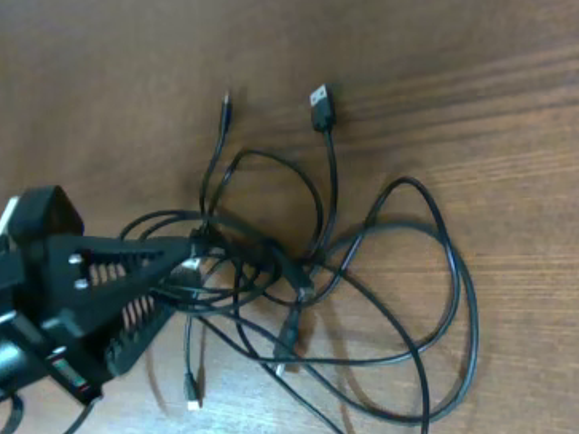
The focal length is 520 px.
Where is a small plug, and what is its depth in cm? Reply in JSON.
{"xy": [321, 104], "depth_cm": 31.4}
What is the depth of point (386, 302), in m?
0.298
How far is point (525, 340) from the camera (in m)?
0.254
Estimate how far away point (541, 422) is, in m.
0.250
